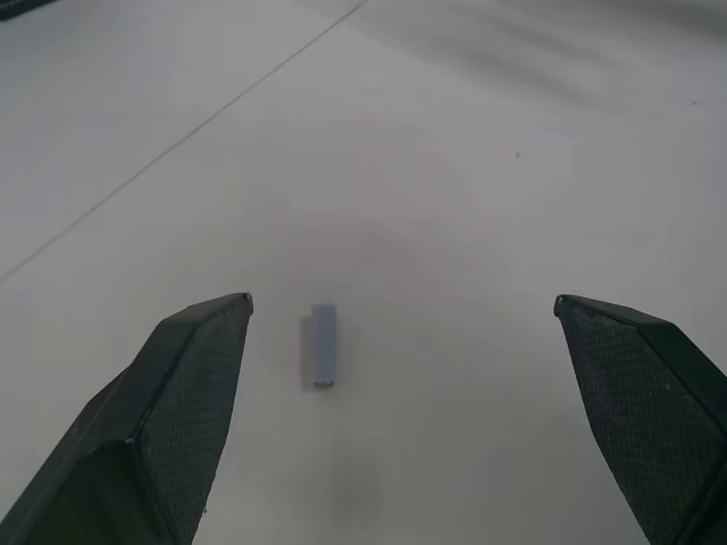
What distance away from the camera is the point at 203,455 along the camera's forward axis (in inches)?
2.87

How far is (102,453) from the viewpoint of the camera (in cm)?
5.5

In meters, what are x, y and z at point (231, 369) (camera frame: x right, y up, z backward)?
(-0.026, -0.019, -0.088)

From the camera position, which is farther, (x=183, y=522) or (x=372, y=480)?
(x=372, y=480)

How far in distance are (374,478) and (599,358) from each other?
8.2 cm

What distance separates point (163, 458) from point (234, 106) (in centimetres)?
24.4

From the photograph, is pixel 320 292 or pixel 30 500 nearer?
pixel 30 500

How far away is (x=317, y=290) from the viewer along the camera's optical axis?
0.643ft

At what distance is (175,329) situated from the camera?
0.242ft

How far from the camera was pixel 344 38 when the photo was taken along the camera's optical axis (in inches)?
11.94

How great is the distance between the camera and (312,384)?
170mm

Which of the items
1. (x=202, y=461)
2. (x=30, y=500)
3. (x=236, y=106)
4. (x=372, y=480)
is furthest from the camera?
(x=236, y=106)

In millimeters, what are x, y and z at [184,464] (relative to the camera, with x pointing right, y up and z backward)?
(-27, -29, -66)

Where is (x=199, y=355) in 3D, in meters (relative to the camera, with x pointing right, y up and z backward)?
(-0.027, -0.013, -0.073)

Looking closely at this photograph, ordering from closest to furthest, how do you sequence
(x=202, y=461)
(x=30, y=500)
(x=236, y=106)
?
(x=30, y=500), (x=202, y=461), (x=236, y=106)

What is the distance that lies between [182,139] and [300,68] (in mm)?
90

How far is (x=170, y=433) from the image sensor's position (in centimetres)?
6.3

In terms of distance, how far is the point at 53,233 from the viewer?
21.4cm

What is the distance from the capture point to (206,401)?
0.07m

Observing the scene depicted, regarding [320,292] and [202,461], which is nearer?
[202,461]

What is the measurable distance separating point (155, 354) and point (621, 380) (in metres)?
0.08

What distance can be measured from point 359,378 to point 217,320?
0.324 feet
